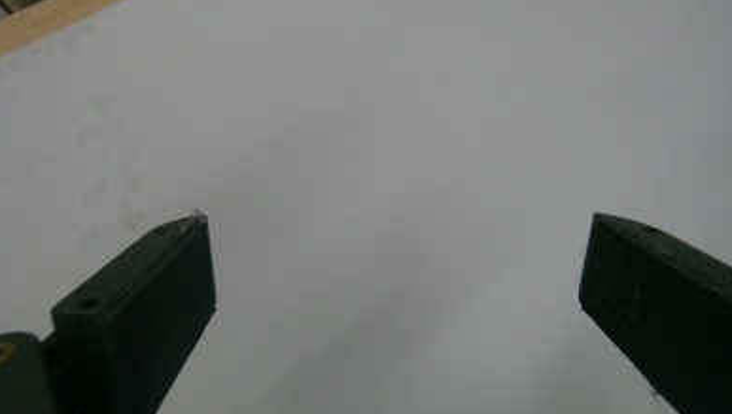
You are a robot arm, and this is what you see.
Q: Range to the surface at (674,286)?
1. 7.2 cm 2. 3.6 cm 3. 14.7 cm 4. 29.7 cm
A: 1.
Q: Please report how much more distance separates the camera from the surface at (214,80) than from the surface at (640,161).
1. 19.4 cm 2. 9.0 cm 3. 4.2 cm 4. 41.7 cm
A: 3.
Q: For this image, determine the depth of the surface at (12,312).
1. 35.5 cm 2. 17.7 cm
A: 2.
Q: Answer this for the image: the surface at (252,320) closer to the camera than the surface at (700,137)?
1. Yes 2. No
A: 1.
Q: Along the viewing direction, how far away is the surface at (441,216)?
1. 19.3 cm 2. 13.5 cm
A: 1.
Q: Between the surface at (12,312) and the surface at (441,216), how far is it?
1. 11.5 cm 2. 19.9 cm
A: 2.
